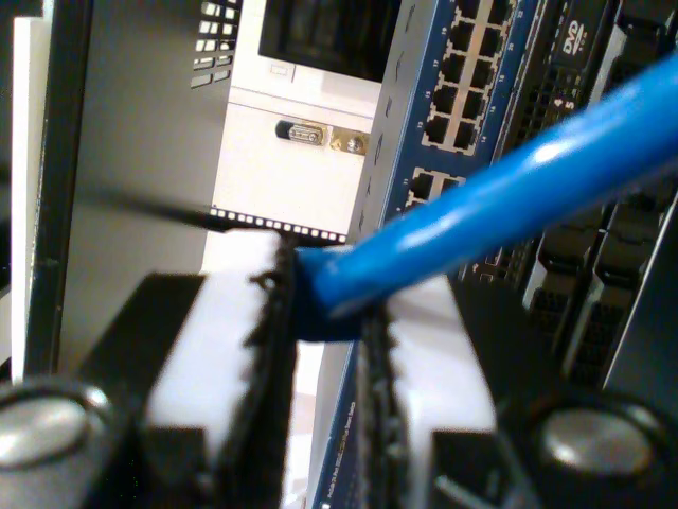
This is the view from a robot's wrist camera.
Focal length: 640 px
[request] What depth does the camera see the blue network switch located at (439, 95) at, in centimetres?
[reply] It's 30.0 cm away.
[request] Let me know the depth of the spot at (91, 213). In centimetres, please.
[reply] Estimated at 34.0 cm.
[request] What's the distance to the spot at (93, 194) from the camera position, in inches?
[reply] 13.3 in or so.
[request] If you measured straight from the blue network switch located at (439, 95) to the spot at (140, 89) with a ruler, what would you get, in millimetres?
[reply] About 185 mm.
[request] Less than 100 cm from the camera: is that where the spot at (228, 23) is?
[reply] yep
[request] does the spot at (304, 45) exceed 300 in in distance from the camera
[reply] nope
